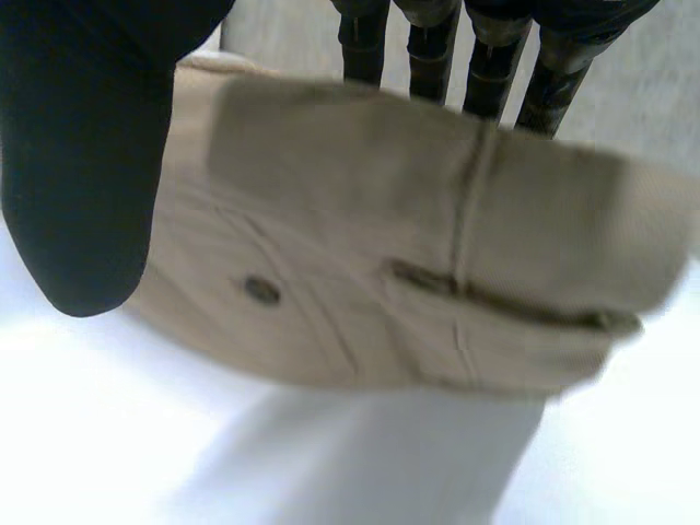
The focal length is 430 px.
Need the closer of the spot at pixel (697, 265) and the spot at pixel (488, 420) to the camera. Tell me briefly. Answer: Should be the spot at pixel (488, 420).
